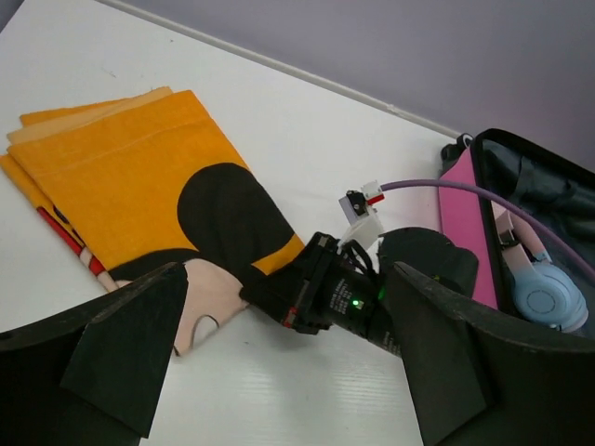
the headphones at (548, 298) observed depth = 48.6 cm
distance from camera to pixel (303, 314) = 34.4 cm
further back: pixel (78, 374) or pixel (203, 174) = Pixel (203, 174)
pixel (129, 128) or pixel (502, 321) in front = Pixel (502, 321)
